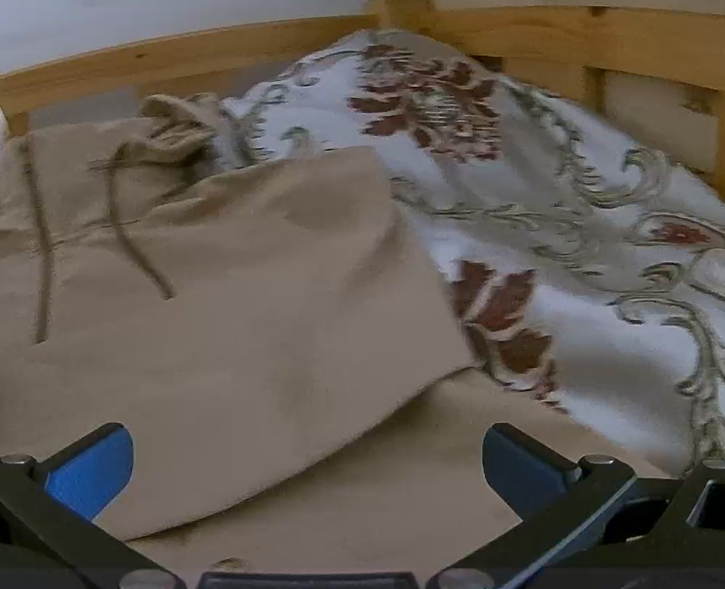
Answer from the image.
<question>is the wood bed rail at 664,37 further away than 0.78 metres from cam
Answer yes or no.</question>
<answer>No</answer>
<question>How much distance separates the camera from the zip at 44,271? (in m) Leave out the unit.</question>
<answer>0.362</answer>
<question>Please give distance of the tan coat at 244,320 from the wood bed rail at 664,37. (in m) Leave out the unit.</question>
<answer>0.367</answer>
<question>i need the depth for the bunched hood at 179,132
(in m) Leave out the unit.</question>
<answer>0.419</answer>
